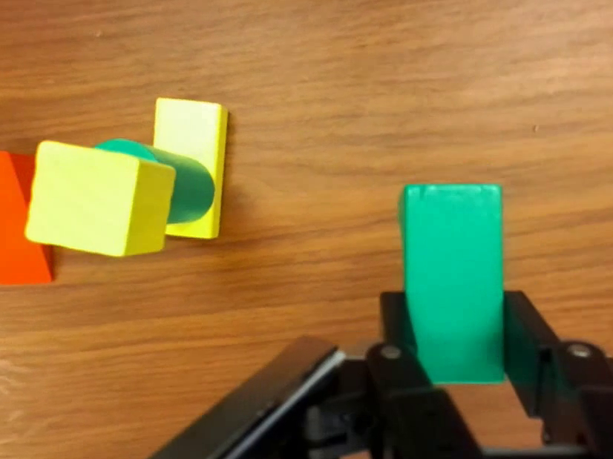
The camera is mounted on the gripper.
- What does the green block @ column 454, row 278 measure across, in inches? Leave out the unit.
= 1.1
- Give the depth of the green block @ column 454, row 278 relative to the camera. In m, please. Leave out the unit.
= 0.157
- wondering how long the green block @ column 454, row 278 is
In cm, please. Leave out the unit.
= 5.8
